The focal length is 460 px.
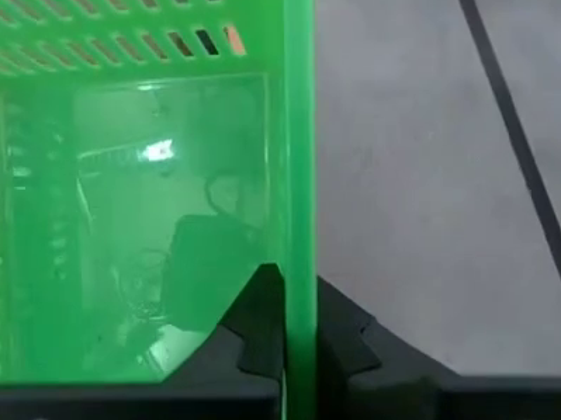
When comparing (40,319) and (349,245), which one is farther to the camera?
(349,245)

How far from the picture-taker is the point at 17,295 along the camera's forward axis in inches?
7.94

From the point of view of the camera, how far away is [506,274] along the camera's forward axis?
3.955 ft

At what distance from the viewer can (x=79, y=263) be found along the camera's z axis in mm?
200

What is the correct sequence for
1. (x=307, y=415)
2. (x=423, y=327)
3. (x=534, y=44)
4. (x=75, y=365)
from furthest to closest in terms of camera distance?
1. (x=534, y=44)
2. (x=423, y=327)
3. (x=75, y=365)
4. (x=307, y=415)

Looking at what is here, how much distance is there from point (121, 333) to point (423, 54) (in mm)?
1353

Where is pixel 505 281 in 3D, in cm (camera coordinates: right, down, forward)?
(56.3, 18.2, 119.8)

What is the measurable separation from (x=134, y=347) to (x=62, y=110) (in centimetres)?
11.3

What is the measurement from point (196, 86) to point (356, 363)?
0.160 metres

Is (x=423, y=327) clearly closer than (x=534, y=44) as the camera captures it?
Yes

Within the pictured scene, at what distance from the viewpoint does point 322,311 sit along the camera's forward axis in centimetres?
8.0

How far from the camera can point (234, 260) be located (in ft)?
0.637

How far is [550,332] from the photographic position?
46.91 inches

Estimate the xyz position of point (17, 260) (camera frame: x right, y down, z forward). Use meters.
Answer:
(-0.123, 0.024, 0.202)

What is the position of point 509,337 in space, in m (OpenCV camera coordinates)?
(0.553, 0.312, 1.151)

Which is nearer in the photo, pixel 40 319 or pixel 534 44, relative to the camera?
pixel 40 319

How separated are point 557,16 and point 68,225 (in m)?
1.838

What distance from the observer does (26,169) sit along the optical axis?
0.202 m

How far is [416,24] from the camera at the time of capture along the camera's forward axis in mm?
1388

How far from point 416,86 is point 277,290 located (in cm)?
132.7

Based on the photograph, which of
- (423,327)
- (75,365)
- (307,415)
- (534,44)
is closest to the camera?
(307,415)

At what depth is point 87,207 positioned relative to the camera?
0.657 ft

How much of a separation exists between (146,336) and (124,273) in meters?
0.030
